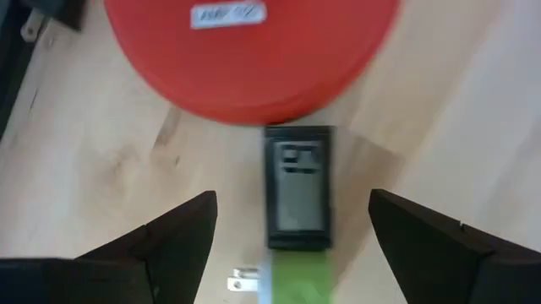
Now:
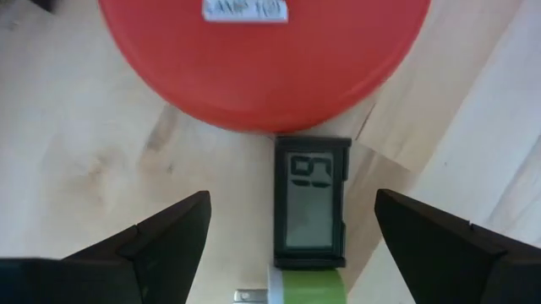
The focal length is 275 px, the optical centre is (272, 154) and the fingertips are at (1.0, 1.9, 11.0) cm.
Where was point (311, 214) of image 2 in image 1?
[301, 198]
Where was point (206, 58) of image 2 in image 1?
[196, 60]
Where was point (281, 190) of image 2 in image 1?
[271, 177]
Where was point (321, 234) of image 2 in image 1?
[311, 217]
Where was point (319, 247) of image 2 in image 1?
[309, 230]
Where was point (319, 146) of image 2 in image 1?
[304, 135]
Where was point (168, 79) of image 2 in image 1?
[166, 82]
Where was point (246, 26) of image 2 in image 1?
[230, 30]
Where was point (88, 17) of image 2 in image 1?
[105, 33]
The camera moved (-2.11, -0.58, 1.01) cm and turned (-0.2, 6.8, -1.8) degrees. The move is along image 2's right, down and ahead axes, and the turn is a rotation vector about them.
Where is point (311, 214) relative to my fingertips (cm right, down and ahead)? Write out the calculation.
In image 1: (301, 198)
Lens distortion: small
Without the rotation = (301, 198) rotated by (0.2, -6.8, 1.8) degrees = (267, 197)
Shift in x = 267 − 311 = -44 px
Pixels from centre = 267 − 272 = -5 px
Depth = (focal length × move right − pixels from centre × move ahead) / shift = (275 × (-2.11) − (-5) × 1.01) / (-44) = (-580.25 − (-5.05)) / (-44) = -575.2 / (-44) = 13.1 cm
Right of the camera = (x − centre x) × depth / focal length = (311 − 272) × 13.1 / 275 = 1.9 cm
Down from the camera = (y − centre y) × depth / focal length = (214 − 154) × 13.1 / 275 = 2.9 cm
From the fingertips = (right, down, depth) − fingertips = (1.9, 2.9, 13.1) − (1.0, 1.9, 11.0) = (0.9, 1.0, 2.1) cm
Would the fingertips close on that exact spot? no
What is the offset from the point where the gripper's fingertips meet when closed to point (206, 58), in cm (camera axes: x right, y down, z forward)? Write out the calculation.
In image 1: (196, 60)
Lens distortion: small
Without the rotation = (196, 60) rotated by (0.2, -6.8, 1.8) degrees = (163, 52)
Shift in x = 163 − 206 = -43 px
Pixels from centre = 163 − 272 = -109 px
Depth = (focal length × move right − pixels from centre × move ahead) / shift = (275 × (-2.11) − (-109) × 1.01) / (-43) = (-580.25 − (-110.09)) / (-43) = -470.16 / (-43) = 10.9 cm
Right of the camera = (x − centre x) × depth / focal length = (206 − 272) × 10.9 / 275 = -2.6 cm
Down from the camera = (y − centre y) × depth / focal length = (58 − 154) × 10.9 / 275 = -3.8 cm
From the fingertips = (right, down, depth) − fingertips = (-2.6, -3.8, 10.9) − (1.0, 1.9, 11.0) = (-3.6, -5.7, -0.1) cm
Would the fingertips close on that exact spot? no
